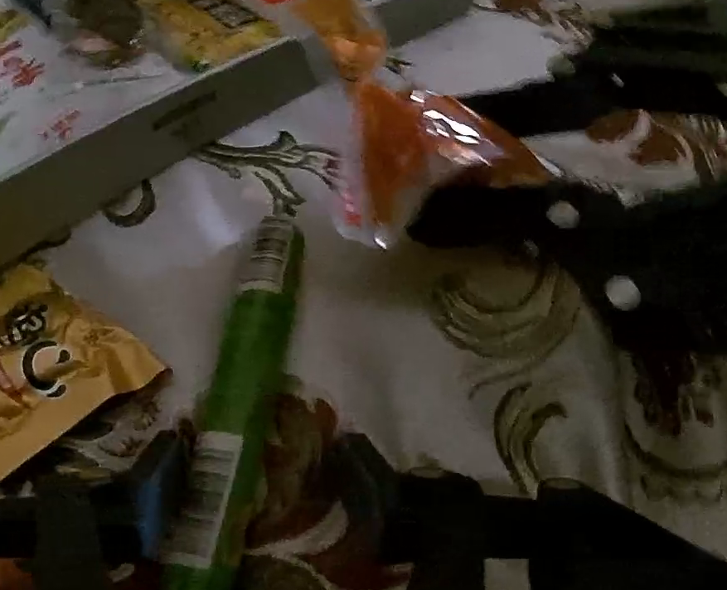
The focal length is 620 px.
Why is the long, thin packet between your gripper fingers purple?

It isn't purple; the long, thin packet is green.

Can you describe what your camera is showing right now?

A green stick-shaped packet lies near dark gripper fingers on a pale patterned cloth, with a yellow-gold packet on the left, a clear-and-orange wrapper above, a grey-edged tray holding more packets, and black mechanical parts on the right.

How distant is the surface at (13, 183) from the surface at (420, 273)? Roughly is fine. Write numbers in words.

One hundred twenty-six millimetres

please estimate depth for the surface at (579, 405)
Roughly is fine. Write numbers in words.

One hundred eighty-five millimetres

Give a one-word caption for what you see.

Packets

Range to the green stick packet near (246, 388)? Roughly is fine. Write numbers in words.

One hundred fifty-eight millimetres

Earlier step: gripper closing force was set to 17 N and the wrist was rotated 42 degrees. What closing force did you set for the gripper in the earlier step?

17 N

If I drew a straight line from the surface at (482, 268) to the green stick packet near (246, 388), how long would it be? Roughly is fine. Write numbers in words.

Eighty-nine millimetres

